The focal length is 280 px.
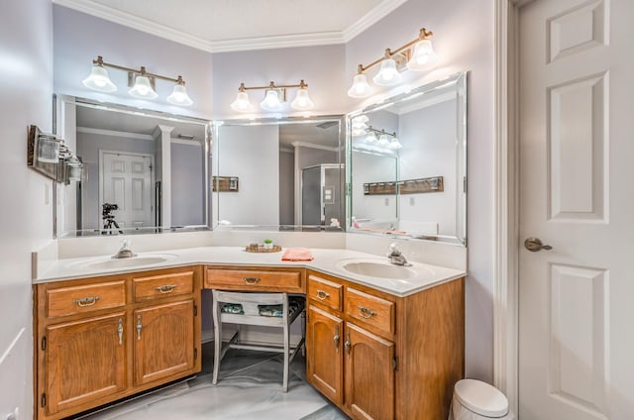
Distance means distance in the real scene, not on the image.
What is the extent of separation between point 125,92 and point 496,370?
9.49 ft

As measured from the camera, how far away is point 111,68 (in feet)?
6.60

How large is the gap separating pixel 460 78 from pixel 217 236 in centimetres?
206

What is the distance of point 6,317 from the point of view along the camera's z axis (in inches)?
39.8

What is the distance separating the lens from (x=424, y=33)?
1.55 metres

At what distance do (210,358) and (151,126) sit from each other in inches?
72.2

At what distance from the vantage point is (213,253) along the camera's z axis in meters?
2.08

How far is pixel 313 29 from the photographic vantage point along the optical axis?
85.7 inches

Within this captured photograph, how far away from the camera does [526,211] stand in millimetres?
1344

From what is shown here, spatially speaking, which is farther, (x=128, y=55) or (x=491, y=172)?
(x=128, y=55)

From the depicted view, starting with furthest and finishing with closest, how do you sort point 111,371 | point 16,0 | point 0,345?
point 111,371 → point 16,0 → point 0,345

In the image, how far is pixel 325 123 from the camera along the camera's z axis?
89.9 inches

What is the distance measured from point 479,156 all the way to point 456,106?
1.04 feet

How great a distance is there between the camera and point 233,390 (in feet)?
5.79

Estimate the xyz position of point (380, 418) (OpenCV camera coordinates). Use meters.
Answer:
(0.29, 0.95, 1.28)

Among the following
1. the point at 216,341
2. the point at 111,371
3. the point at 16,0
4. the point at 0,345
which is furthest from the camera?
the point at 216,341

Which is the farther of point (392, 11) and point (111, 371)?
point (392, 11)

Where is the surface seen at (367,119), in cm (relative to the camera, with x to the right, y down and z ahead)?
(37, -67, 208)

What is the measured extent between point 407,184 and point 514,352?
3.35 feet

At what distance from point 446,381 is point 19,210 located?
2072 millimetres

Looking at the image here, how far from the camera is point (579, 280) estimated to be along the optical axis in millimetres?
1195

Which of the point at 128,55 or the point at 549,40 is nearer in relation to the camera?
the point at 549,40

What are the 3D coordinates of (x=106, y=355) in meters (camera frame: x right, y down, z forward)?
(-1.14, 0.79, 1.53)
